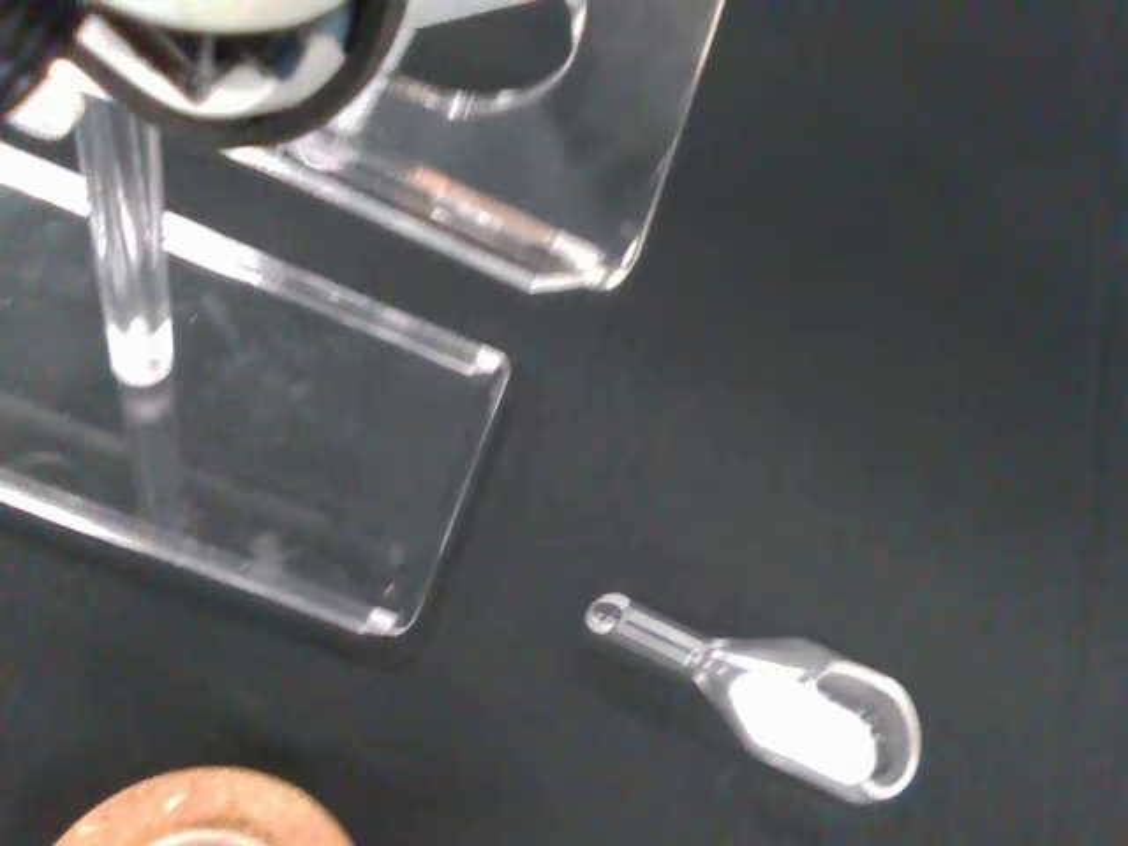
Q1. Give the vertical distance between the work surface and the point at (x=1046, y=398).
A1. 0 millimetres

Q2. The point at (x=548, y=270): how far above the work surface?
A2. 174 millimetres

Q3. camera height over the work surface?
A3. 304 millimetres

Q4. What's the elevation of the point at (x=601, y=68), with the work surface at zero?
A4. 180 millimetres

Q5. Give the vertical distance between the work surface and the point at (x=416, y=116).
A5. 178 millimetres

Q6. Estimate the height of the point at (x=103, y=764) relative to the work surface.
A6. 0 millimetres

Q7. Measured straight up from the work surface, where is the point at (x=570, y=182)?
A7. 178 millimetres

